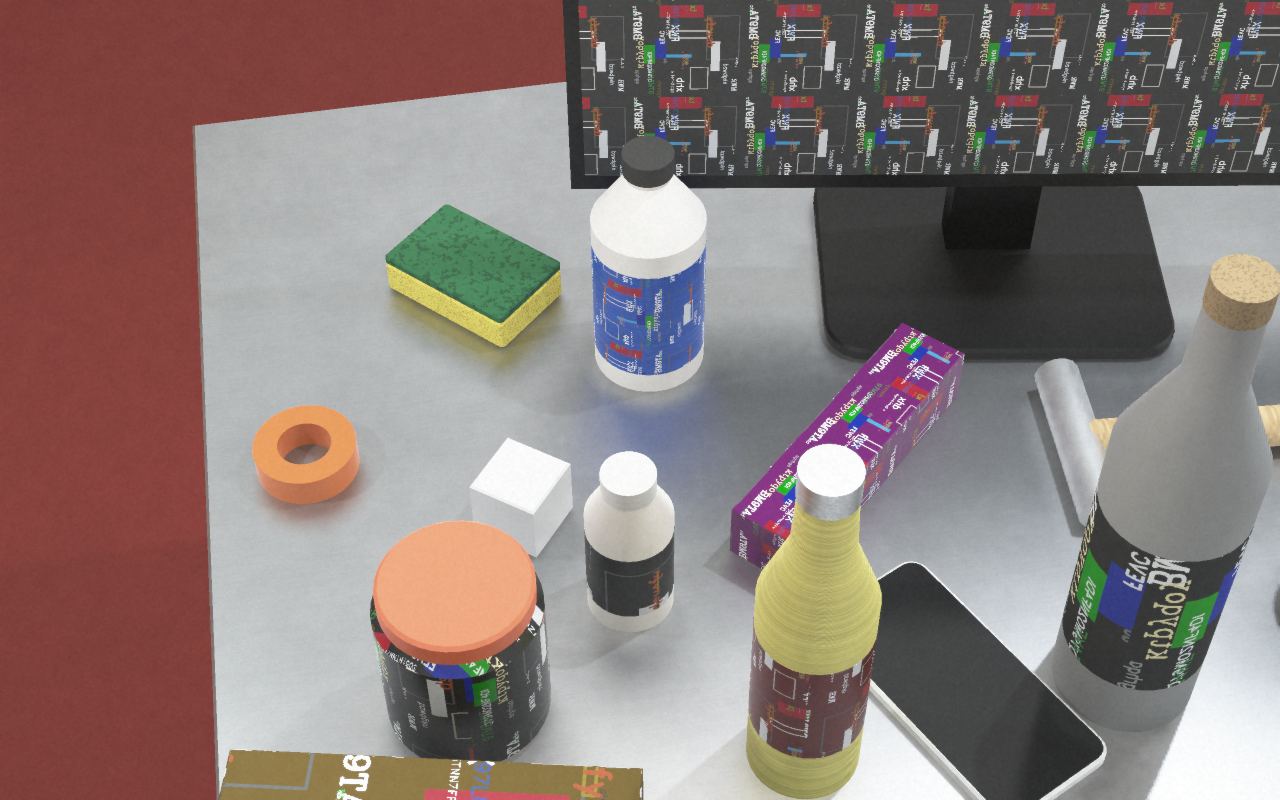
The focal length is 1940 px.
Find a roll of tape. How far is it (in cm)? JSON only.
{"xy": [310, 475], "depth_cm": 113.0}
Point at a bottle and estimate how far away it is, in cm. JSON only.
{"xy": [1171, 517], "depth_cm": 90.1}
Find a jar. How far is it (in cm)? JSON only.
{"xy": [461, 642], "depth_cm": 94.2}
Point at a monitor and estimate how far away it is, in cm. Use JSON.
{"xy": [954, 127], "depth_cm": 117.5}
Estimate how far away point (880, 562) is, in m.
1.109
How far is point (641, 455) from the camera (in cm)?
102.1
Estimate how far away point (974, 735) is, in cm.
102.3
